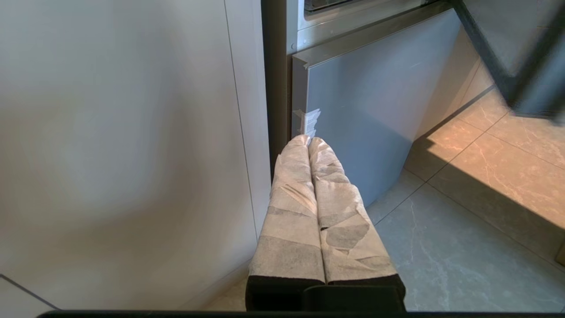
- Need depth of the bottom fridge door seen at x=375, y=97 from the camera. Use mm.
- about 736 millimeters
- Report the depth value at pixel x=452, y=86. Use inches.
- about 51.8 inches
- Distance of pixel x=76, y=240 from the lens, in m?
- about 0.505 meters
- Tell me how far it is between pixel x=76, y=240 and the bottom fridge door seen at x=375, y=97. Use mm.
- about 704 millimeters
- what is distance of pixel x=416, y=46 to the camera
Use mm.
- about 730 millimeters
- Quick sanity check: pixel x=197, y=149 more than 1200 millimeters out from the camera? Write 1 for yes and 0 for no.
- 0
